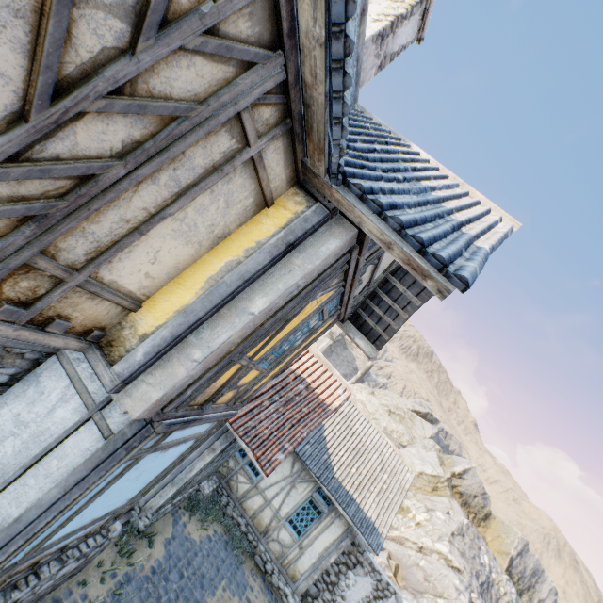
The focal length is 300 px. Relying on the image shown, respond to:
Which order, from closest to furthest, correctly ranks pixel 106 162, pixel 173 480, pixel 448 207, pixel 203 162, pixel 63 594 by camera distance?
pixel 106 162 < pixel 203 162 < pixel 448 207 < pixel 63 594 < pixel 173 480

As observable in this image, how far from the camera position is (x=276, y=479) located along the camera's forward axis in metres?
11.5

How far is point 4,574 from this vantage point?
3.32 metres

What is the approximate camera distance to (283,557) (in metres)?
10.7

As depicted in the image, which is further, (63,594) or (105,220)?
(63,594)

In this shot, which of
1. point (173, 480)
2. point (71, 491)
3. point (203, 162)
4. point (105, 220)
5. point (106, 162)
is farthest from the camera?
point (173, 480)

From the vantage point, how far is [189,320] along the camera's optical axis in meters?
3.03

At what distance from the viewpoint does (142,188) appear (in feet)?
7.22

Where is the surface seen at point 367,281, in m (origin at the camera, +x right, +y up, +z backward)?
(1.27, 0.39, -5.77)

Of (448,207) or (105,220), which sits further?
(448,207)

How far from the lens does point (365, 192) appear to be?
2.89 meters

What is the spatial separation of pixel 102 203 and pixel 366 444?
13426mm

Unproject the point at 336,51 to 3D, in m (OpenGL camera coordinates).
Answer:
(0.21, 1.51, -1.82)

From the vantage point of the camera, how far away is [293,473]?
11.5m

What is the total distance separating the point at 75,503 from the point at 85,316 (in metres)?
2.11

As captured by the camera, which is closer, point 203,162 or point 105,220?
point 105,220

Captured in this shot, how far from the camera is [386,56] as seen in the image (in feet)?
20.8

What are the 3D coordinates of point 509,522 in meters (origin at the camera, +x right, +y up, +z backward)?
(43.00, -45.73, -62.41)

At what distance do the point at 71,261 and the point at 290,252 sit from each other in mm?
1935

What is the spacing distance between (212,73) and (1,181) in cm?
135

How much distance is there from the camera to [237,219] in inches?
126

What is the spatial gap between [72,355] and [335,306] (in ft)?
13.2

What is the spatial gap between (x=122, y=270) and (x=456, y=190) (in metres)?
5.35
